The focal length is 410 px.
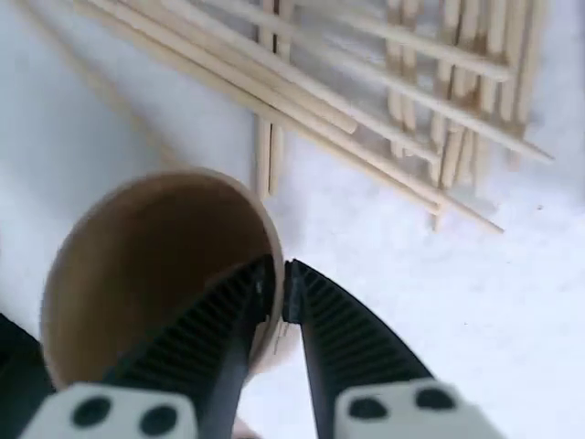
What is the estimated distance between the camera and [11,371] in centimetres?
22.9

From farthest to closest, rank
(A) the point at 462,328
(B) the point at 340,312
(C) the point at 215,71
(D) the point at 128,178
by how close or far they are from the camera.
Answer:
(A) the point at 462,328
(D) the point at 128,178
(C) the point at 215,71
(B) the point at 340,312

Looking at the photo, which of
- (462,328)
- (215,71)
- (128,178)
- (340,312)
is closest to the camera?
(340,312)

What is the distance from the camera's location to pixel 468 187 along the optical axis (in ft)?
0.60

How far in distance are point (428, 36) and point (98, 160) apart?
14.3 cm

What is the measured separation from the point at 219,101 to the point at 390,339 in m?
0.11

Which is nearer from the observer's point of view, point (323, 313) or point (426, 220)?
point (323, 313)

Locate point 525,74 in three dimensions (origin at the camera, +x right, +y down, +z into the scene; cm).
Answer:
(8.4, -5.4, 15.4)

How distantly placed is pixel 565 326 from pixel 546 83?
0.14 metres

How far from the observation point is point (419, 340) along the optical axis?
0.23 m

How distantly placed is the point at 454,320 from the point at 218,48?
17.9cm

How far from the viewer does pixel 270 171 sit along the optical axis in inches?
7.04

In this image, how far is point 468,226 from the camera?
7.58 inches

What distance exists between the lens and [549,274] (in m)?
0.21

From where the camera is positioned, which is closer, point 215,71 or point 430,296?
point 215,71

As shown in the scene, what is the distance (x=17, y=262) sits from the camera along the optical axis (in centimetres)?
21.0

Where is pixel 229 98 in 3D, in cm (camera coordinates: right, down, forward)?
(-2.8, -4.8, 16.3)

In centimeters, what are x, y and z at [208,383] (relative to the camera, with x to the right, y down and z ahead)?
(-1.9, 3.4, 8.5)

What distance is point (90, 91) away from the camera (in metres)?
0.16

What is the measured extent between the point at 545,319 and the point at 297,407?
154 millimetres

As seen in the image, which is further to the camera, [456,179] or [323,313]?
[456,179]

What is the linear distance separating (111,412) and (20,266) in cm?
17.7

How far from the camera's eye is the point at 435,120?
6.46 inches
